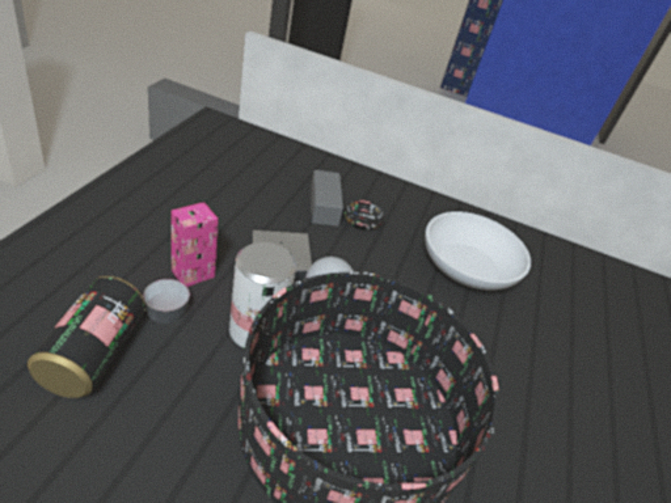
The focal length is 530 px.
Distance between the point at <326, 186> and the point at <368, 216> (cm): 8.6
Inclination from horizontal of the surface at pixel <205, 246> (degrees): 90
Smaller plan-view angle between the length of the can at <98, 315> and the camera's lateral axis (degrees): 79
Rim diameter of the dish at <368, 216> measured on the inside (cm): 6.2
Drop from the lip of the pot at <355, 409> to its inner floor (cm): 10.4
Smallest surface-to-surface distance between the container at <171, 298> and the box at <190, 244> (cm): 1.5
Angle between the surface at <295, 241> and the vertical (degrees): 90
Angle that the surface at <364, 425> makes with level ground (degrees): 0
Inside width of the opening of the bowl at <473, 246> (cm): 15.6
